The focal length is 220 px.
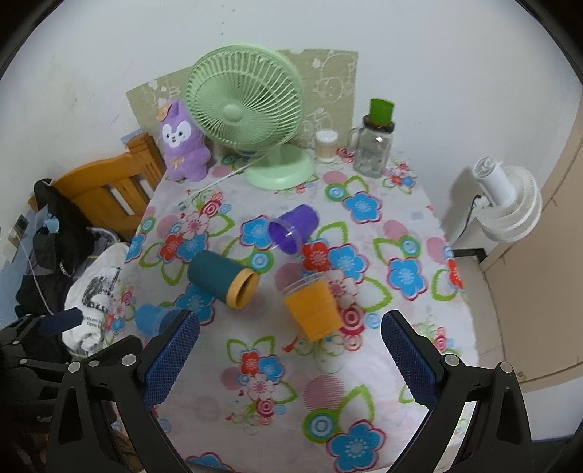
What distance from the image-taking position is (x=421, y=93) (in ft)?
1.338

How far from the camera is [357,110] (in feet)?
1.583

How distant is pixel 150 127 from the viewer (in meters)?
0.484

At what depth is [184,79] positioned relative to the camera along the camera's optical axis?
0.388 m

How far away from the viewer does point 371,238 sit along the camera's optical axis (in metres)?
0.406

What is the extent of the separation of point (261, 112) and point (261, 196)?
0.701 feet

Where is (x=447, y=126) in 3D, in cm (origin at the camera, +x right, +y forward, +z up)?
(47.6, 47.5, 36.9)

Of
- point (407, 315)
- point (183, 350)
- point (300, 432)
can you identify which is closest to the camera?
point (183, 350)

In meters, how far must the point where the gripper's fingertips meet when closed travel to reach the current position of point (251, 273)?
0.211

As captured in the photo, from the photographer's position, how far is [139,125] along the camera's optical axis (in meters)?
0.469

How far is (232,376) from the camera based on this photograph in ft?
0.955

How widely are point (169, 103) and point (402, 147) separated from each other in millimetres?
664

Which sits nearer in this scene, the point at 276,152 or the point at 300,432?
the point at 300,432

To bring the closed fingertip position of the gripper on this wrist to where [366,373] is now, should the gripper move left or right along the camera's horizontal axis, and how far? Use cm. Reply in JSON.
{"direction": "right", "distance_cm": 11.1}

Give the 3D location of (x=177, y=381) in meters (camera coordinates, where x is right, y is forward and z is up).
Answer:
(-0.182, 0.283, -0.215)

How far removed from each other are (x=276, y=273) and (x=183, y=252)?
0.650 feet

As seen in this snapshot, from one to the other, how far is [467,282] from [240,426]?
141.5cm

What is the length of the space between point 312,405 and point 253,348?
124mm

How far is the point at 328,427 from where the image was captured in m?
0.239

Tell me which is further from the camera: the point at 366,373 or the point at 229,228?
the point at 229,228

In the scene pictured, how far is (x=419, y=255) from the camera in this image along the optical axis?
37.6 centimetres

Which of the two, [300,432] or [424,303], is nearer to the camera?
[300,432]

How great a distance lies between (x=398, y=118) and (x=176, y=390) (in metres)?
0.788

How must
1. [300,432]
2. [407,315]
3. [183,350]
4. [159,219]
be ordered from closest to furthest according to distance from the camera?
[183,350]
[300,432]
[407,315]
[159,219]

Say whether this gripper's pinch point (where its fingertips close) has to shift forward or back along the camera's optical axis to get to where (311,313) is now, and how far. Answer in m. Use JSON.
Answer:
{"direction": "forward", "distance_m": 0.158}

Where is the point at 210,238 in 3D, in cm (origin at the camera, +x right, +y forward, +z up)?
(-15.9, 43.3, 2.1)

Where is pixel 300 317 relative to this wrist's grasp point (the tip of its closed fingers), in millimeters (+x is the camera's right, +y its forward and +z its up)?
(14, 166, -56)
